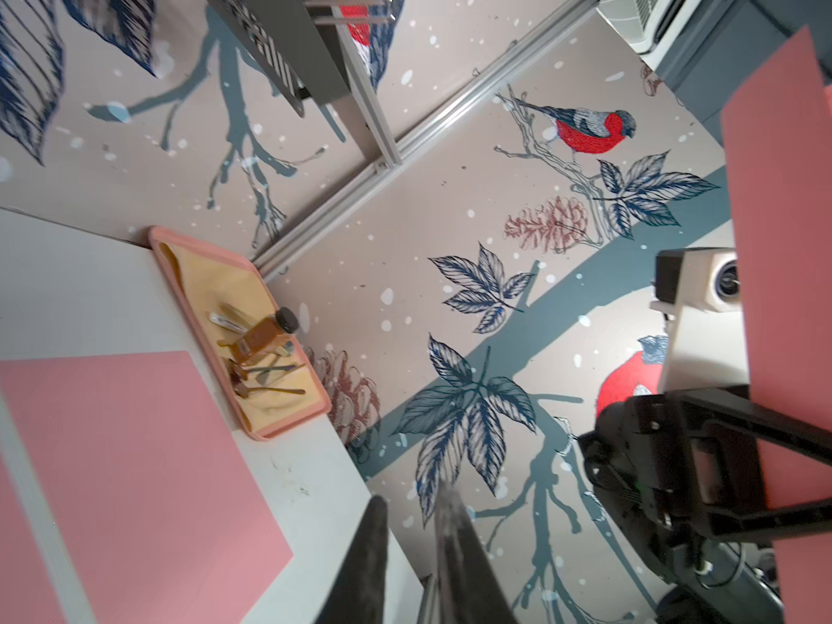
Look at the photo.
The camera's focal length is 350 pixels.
<question>to get to the paper seen at (171,534), which way does the gripper go and how far on each axis</question>
<answer>9.1 inches to the left, 9.8 inches down and 5.8 inches forward</answer>
